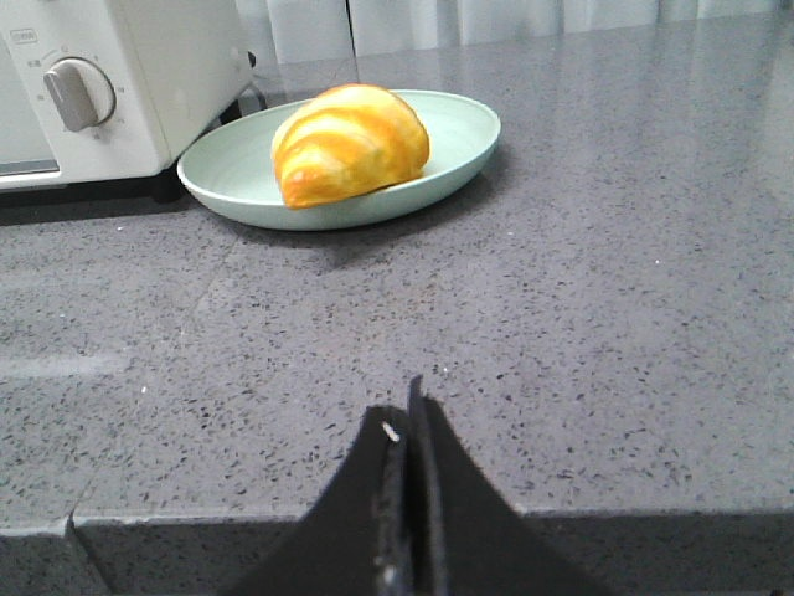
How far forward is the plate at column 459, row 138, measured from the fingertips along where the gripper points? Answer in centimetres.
31.0
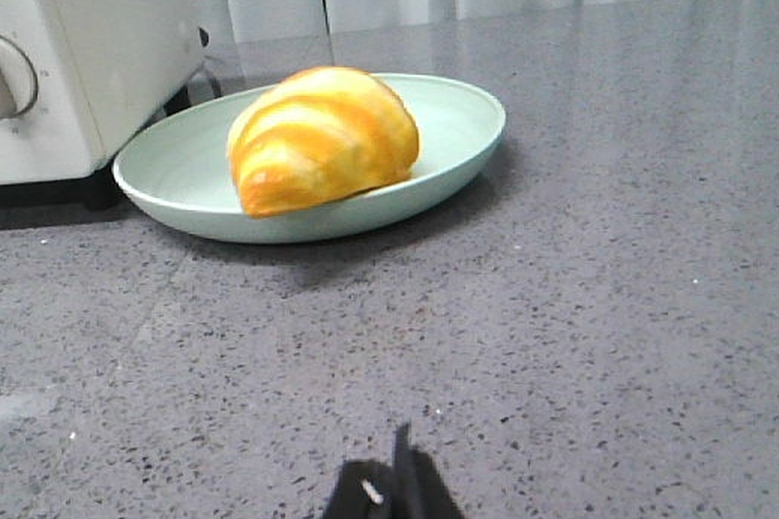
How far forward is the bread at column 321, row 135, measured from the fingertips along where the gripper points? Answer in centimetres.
18.9
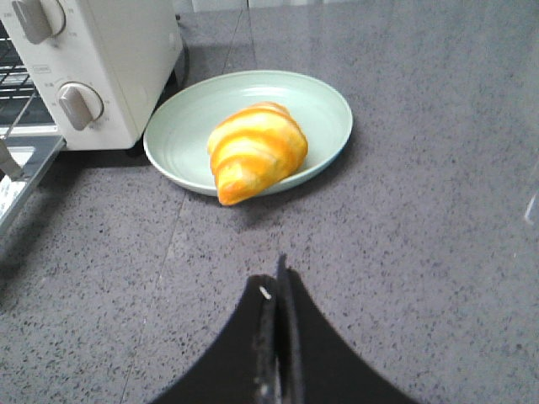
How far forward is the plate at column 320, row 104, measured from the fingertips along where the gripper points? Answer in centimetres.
33.2
